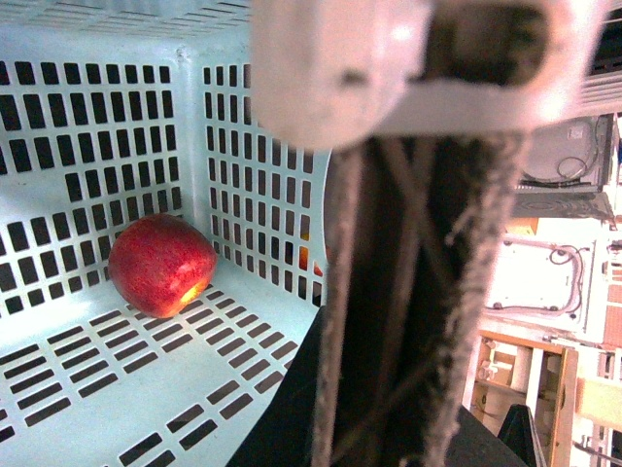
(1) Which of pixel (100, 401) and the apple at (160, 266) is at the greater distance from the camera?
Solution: The apple at (160, 266).
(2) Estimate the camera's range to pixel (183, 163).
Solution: 332 millimetres.
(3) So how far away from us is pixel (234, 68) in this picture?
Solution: 274 millimetres.
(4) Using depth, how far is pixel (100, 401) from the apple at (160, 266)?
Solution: 91 millimetres.
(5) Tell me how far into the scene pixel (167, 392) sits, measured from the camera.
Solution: 248 millimetres.
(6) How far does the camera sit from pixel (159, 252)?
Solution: 275 millimetres.
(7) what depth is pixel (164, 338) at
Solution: 293 millimetres.
